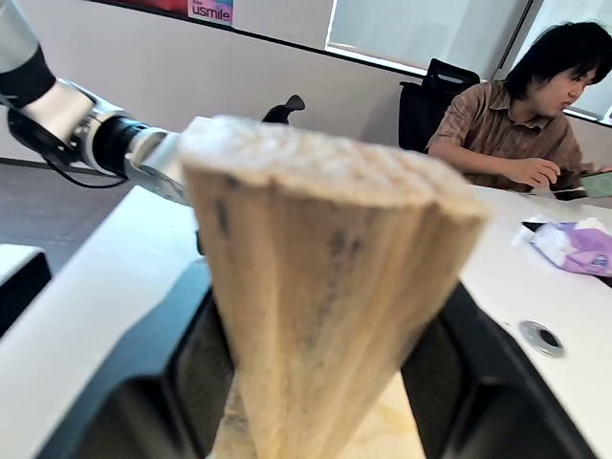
Input: What's the z-distance of the spot at (520, 335) from the camera?
Output: 320 mm.
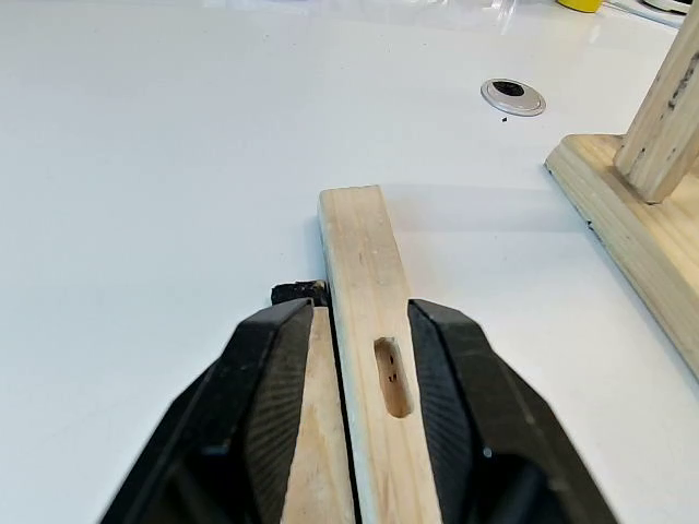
Input: What's the z-distance of the spot at (683, 391) from the camera?
Output: 165 mm.
